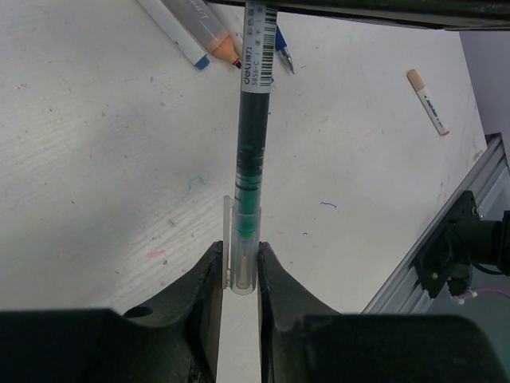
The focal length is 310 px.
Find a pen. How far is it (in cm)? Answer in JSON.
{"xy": [194, 13], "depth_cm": 23.2}
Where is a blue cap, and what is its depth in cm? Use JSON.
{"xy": [202, 63], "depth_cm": 24.1}
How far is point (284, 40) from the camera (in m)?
0.301
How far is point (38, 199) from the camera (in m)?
0.184
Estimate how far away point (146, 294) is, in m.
0.219
